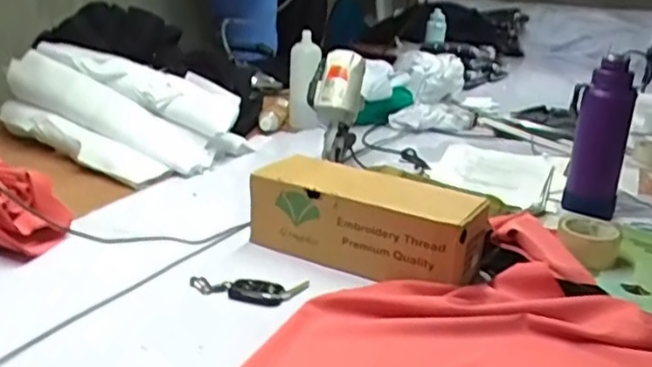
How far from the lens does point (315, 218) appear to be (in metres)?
0.918

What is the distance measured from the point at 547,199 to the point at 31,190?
3.075 ft

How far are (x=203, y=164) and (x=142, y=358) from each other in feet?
2.095

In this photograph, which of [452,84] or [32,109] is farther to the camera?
[452,84]

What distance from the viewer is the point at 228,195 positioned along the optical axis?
1.279 m

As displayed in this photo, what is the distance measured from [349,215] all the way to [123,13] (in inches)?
39.41

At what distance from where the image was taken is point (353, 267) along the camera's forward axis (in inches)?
35.83

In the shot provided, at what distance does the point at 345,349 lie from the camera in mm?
697

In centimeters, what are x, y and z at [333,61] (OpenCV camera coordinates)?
(1.5, -24.4, 125.0)

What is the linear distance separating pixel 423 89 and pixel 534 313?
53.83 inches

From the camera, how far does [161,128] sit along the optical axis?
131.6cm

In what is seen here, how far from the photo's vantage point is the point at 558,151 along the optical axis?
59.79 inches

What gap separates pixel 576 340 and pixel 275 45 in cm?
214.9

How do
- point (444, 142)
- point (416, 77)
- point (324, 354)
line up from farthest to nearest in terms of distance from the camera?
1. point (416, 77)
2. point (444, 142)
3. point (324, 354)

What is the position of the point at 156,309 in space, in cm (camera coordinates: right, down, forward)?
(-20.9, 15.6, 77.2)

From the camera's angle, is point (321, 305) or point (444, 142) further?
point (444, 142)

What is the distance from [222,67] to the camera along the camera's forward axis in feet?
5.182

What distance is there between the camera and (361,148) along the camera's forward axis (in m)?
1.540

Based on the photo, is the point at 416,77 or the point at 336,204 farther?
the point at 416,77

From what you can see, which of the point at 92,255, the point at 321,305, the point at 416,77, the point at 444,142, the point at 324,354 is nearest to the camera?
the point at 324,354

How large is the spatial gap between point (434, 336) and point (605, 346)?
200mm

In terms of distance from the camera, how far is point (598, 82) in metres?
1.117

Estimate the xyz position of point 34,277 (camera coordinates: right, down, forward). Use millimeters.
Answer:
(-406, 131, 868)
